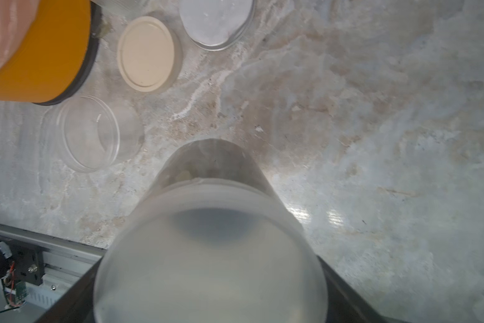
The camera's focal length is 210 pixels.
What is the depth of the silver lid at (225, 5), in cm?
23.2
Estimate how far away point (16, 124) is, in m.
0.362
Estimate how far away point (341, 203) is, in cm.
21.9
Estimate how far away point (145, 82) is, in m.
0.253
